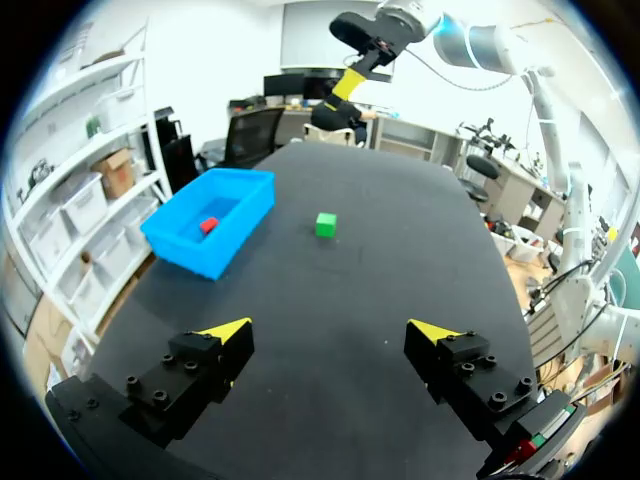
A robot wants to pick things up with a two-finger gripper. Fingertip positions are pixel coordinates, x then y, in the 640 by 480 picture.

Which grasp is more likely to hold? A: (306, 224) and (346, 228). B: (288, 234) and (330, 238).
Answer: A

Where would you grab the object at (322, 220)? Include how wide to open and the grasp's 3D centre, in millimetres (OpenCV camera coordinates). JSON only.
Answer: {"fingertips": [[311, 227], [340, 230]], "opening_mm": 51, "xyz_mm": [-6, -28, 370]}

